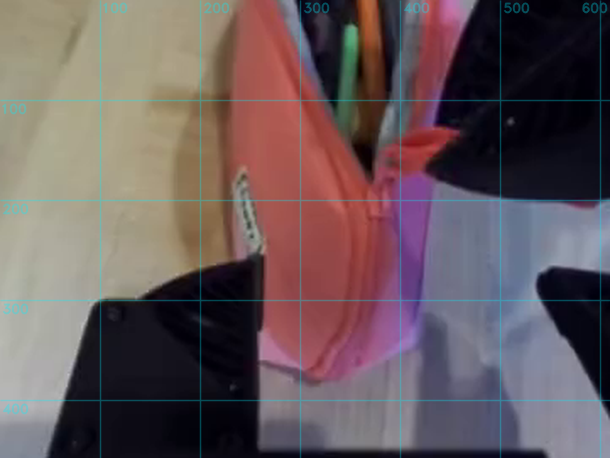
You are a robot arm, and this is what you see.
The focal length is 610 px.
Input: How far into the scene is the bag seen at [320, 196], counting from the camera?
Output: around 8.0 inches
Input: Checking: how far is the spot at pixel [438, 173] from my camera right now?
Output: around 6.9 inches
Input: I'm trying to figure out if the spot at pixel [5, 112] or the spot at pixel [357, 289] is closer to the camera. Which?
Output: the spot at pixel [357, 289]
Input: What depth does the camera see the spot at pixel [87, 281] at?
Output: around 10.3 inches
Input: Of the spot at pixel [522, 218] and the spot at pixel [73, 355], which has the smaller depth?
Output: the spot at pixel [73, 355]
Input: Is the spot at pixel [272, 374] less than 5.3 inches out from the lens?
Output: nope
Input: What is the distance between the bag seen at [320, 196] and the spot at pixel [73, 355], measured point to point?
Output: around 5.0 inches
